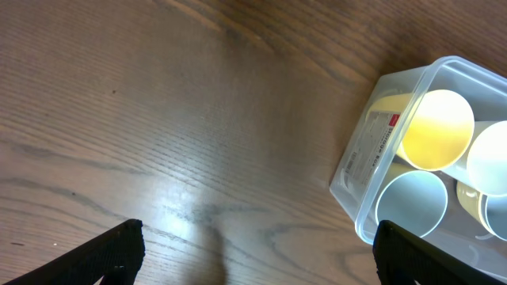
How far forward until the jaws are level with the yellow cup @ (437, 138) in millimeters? 164
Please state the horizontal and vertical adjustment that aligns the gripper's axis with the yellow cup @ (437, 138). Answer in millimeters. right by 185, then down by 37
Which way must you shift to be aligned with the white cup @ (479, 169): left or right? right
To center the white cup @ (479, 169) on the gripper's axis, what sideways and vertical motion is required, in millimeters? right by 223, then down by 62
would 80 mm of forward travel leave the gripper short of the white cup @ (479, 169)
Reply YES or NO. YES
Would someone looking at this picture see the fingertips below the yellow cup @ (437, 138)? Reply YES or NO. YES
